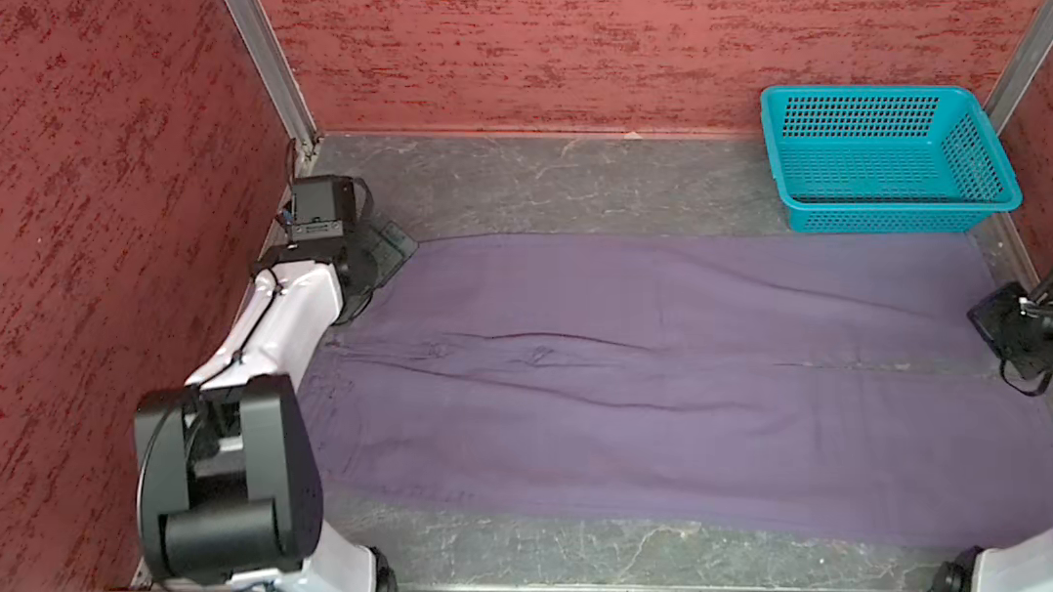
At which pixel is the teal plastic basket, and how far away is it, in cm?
(851, 158), 121.3 cm
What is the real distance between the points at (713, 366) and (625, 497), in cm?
21.2
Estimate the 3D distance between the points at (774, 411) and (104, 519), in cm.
79.3
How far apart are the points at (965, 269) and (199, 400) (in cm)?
101.4
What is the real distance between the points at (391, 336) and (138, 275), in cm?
30.7
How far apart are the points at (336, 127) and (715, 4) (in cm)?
70.0
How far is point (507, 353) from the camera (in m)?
0.955
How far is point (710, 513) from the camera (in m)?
0.841
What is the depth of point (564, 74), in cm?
116.9
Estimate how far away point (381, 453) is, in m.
0.880
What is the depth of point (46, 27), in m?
0.702
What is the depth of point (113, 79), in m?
0.797
